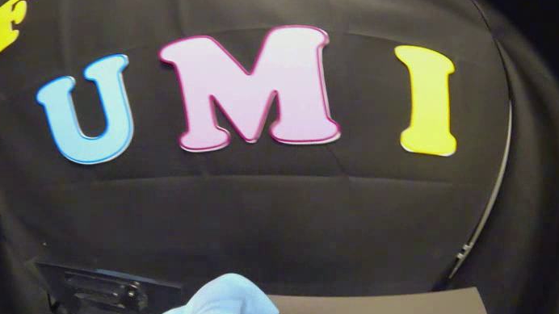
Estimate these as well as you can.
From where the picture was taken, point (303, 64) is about 0.522 m away.
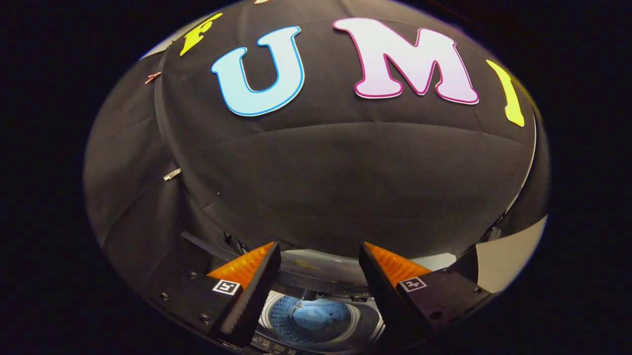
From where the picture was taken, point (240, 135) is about 0.457 m away.
